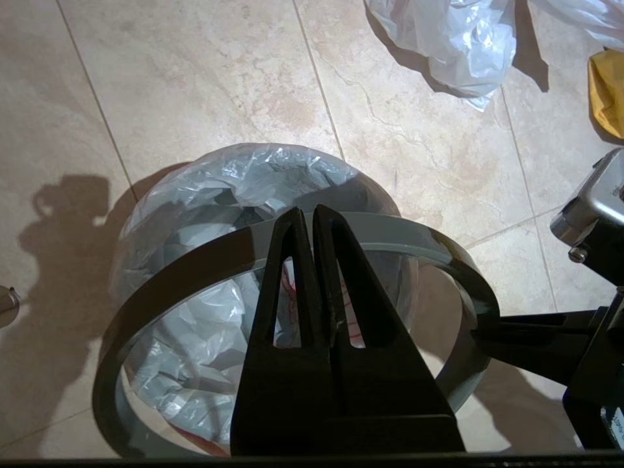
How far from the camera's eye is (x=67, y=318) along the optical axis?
551 millimetres

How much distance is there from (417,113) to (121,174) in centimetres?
45.2

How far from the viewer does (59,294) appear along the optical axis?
0.545 metres

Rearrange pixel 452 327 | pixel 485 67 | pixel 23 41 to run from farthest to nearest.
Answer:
pixel 452 327
pixel 485 67
pixel 23 41

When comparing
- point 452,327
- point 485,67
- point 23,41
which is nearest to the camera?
point 23,41

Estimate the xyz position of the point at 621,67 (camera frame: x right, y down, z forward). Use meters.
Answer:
(0.487, -0.263, 0.718)

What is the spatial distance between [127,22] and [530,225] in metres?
0.704

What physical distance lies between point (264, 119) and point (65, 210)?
0.988 ft

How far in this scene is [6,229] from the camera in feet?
1.702

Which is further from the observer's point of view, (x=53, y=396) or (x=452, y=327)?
(x=452, y=327)

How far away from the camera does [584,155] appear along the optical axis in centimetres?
78.1

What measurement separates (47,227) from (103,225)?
7.2 cm

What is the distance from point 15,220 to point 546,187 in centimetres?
83.0

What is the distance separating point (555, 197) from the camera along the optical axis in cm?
77.1

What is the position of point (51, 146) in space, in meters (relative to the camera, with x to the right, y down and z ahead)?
(-0.343, -0.116, 0.525)

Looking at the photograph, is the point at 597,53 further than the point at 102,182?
Yes

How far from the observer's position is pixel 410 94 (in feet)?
2.197

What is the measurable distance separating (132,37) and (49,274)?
0.338 meters

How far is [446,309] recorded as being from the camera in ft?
2.375

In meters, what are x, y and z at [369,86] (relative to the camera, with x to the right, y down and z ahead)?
(0.084, -0.222, 0.648)

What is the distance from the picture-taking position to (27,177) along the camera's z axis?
20.48 inches

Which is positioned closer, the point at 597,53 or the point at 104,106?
the point at 104,106

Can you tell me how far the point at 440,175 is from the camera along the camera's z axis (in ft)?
2.288
